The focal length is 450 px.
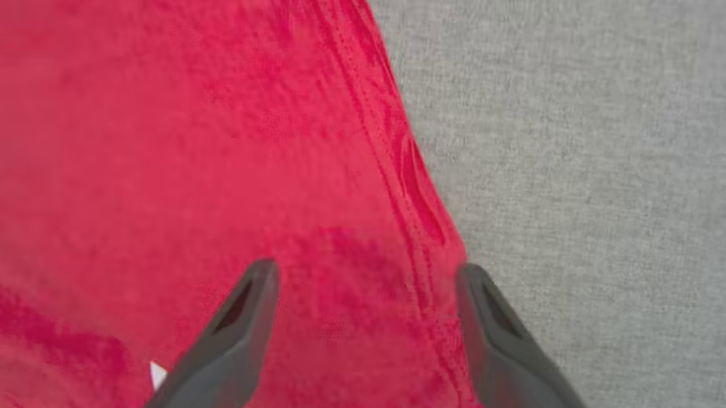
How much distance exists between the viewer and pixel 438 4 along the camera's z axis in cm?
17.1

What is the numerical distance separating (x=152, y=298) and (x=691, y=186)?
0.210 m

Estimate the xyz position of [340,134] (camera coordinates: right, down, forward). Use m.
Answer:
(-0.009, -0.026, 0.169)

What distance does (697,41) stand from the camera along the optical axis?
0.550 ft

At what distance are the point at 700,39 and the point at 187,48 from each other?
0.191m

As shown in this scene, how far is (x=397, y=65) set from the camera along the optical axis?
17.2 cm

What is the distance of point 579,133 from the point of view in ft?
0.554

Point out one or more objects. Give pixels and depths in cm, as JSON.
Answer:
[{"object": "red fabric", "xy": [127, 132], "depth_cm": 17.5}]

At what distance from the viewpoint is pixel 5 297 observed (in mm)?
182

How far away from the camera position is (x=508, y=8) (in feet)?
0.558

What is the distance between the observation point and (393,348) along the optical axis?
16.7 cm

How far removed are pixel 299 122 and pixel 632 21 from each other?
0.415ft

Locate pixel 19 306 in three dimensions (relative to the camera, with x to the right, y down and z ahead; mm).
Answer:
(-147, 44, 182)

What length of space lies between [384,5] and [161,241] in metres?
0.125

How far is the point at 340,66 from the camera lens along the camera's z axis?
17.0 centimetres
